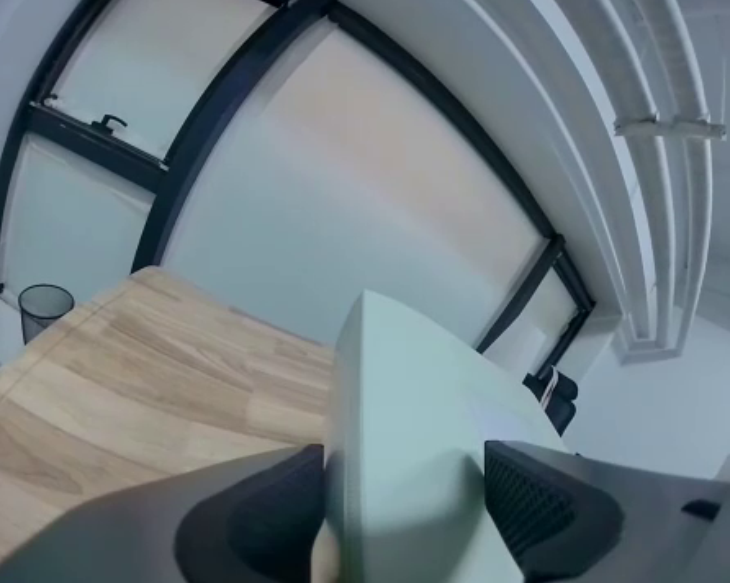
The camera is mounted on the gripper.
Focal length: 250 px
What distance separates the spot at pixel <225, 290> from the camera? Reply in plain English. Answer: Maybe 35.6 in.
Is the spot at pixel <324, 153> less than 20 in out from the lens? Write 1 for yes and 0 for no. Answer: 0
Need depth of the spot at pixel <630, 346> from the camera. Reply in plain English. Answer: 63.2 in.
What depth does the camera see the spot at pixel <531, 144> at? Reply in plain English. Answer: It's roughly 31.5 in from the lens.
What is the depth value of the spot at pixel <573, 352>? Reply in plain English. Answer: It's 57.8 in away.
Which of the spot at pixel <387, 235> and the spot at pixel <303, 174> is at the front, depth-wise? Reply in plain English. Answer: The spot at pixel <303, 174> sits closer.
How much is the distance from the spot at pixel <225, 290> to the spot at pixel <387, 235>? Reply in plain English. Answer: My estimate is 26.0 in.
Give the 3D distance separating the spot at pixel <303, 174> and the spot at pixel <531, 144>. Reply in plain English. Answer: About 34.7 in.
